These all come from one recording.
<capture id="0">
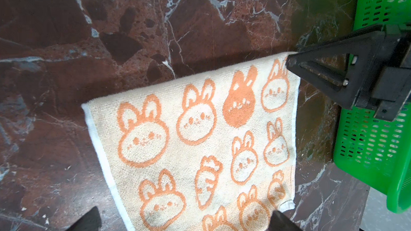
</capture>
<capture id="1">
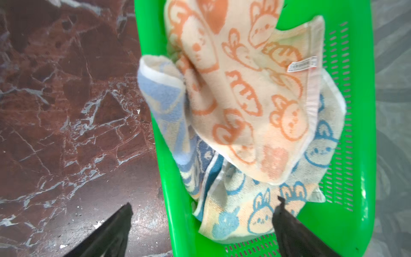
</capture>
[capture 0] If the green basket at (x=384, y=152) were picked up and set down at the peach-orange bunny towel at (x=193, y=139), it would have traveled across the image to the left.
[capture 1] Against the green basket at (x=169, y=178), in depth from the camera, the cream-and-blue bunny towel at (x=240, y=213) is farther.
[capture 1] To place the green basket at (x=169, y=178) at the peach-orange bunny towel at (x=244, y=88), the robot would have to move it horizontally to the right in the image.
